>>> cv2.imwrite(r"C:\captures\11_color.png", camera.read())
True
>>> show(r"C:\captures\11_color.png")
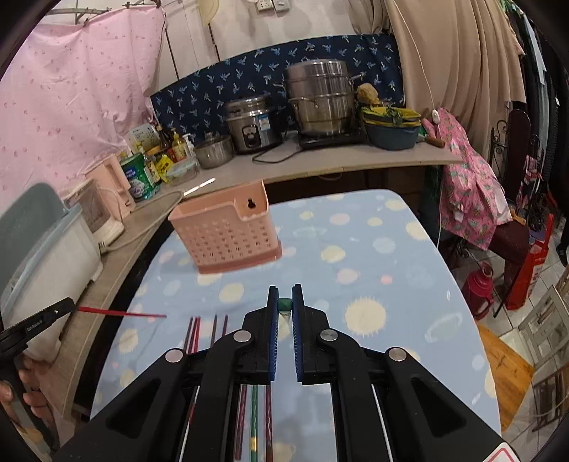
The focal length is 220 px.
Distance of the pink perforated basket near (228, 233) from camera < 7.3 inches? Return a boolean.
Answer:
false
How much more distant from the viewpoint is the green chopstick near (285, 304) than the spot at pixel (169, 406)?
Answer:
3.0 inches
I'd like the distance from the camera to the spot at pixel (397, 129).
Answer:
24.7 inches
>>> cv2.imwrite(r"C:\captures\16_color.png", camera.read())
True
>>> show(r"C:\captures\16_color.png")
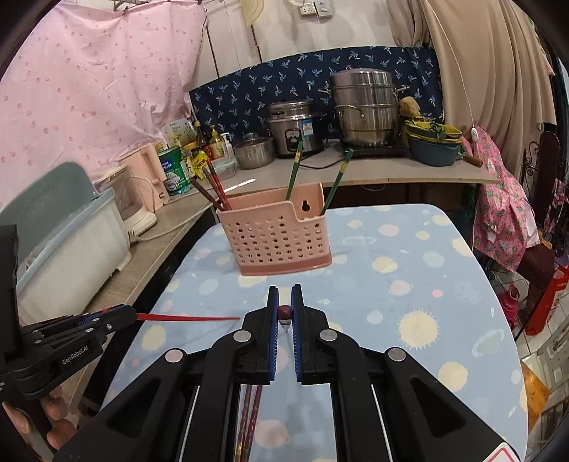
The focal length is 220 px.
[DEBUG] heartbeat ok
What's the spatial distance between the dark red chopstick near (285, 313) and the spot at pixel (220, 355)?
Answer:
2.1 inches
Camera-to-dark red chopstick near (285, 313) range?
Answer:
4.6 inches
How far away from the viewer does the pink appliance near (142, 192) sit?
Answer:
25.7 inches
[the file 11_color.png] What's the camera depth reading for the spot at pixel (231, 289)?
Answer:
15.6 inches
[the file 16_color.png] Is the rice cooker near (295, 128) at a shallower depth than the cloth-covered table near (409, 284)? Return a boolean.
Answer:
false
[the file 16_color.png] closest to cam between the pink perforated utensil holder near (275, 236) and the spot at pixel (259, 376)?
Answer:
the spot at pixel (259, 376)
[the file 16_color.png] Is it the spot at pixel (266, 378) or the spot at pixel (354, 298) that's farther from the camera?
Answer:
the spot at pixel (354, 298)
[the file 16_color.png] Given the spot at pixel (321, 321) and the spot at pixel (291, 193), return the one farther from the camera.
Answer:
the spot at pixel (291, 193)
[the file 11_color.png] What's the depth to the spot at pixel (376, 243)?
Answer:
15.9 inches
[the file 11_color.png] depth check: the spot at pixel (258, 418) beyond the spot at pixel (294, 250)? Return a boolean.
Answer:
false
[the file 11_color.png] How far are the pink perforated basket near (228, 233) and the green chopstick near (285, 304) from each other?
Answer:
11.4 inches
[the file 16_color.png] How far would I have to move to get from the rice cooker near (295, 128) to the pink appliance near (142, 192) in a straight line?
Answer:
26.0 inches
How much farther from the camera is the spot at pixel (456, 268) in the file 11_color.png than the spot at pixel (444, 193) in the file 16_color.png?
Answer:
12.7 inches
